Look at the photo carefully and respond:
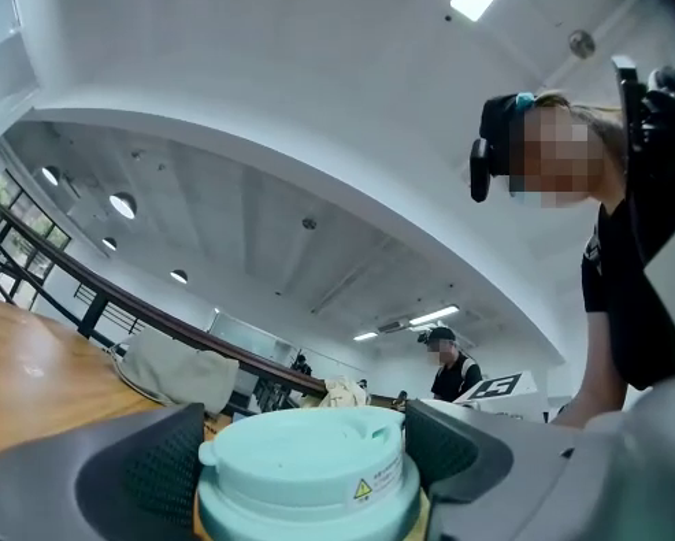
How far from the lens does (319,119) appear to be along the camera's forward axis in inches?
67.31

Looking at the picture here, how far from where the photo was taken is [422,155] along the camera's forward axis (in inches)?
82.77

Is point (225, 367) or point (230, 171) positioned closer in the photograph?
point (225, 367)

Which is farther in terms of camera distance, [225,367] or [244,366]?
[244,366]

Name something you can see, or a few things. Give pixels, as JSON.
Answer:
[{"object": "mint-green lid", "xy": [304, 480]}]

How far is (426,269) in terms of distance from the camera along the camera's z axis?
3.558m

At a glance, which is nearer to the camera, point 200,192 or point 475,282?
point 475,282

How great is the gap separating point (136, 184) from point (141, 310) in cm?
520.3

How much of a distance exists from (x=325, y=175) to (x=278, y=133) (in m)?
0.508

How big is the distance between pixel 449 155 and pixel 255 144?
216.8 cm

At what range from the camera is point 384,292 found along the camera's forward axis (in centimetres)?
457.3

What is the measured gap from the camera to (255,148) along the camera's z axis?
125.6cm

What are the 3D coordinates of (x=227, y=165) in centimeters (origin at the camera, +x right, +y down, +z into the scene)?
(-176.1, -181.9, 304.8)

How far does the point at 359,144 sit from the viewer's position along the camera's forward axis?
5.695 feet

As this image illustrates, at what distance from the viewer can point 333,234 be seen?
3.815 m

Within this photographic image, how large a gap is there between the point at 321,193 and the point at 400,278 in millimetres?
2969

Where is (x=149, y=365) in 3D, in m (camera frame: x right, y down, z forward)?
(-0.497, 0.237, 0.381)

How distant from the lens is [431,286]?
3.867 meters
